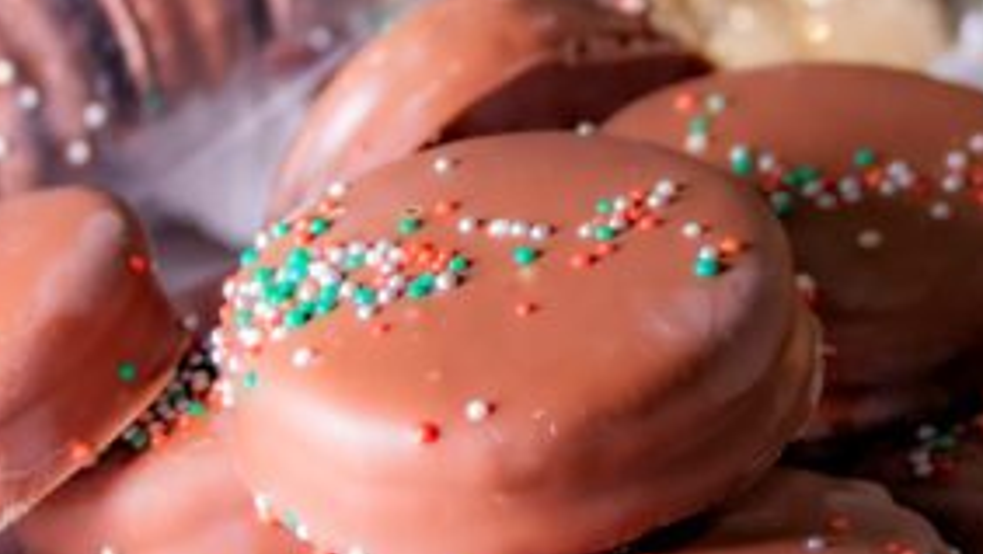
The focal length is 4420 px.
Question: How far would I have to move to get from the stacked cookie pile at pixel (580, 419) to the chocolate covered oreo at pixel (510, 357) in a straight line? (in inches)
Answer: 0.4 inches

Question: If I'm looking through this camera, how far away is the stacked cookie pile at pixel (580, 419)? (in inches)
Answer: 14.1 inches

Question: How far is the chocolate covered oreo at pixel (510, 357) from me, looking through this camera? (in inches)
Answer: 14.3 inches

